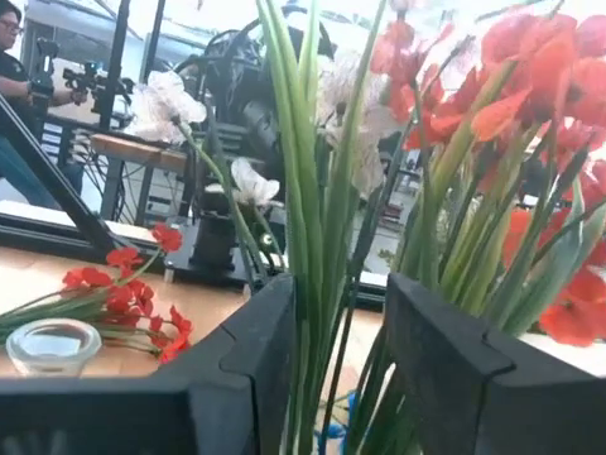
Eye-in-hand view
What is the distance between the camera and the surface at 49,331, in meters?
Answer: About 0.196 m from the camera.
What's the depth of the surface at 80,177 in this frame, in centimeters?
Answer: Maybe 176.4 cm.
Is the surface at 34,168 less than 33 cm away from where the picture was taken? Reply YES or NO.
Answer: NO
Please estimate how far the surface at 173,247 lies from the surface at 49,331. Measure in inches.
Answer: Just about 10.2 in.
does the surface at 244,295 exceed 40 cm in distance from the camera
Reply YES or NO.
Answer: YES
